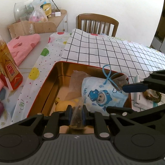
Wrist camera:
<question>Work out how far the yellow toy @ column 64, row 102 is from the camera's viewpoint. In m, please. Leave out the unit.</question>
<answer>0.188</answer>
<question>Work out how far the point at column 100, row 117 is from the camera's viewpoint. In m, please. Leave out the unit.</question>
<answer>0.087</answer>
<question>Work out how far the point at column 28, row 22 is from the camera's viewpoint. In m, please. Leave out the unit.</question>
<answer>0.417</answer>
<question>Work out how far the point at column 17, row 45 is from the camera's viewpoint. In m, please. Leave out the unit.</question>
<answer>0.370</answer>
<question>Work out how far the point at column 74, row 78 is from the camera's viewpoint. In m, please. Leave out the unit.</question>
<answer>0.239</answer>
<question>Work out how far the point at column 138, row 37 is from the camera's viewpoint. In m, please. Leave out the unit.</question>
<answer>1.107</answer>
